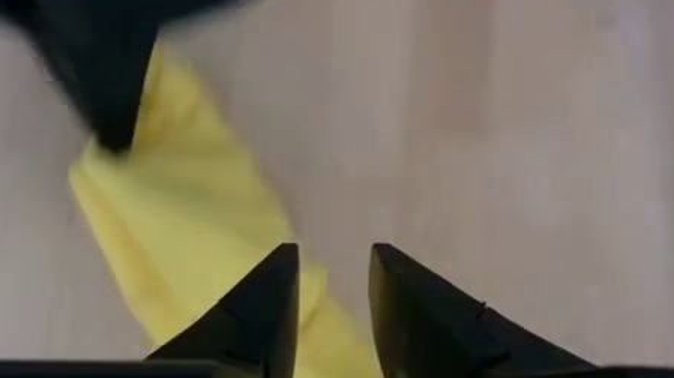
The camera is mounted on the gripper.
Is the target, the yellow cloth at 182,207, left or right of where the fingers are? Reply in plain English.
To bring the tool in line with the yellow cloth at 182,207, nudge it left.

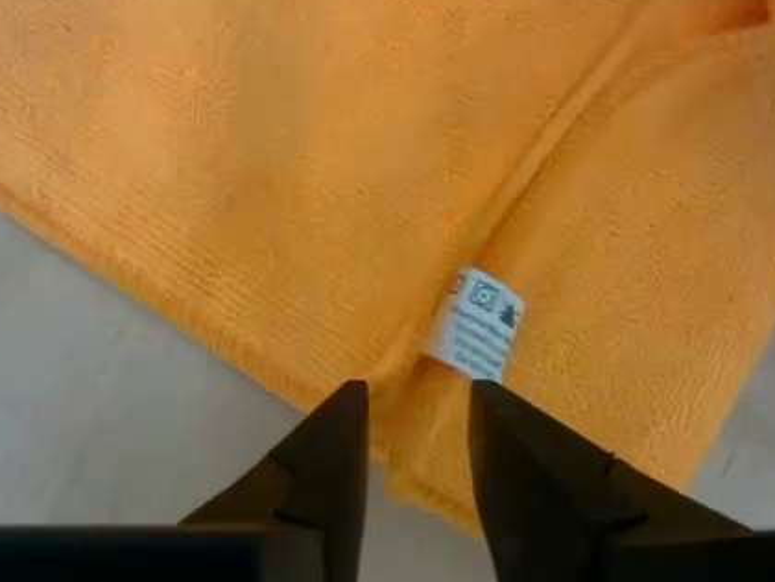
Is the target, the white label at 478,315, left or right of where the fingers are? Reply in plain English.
To bring the tool in line with the white label at 478,315, nudge it right.

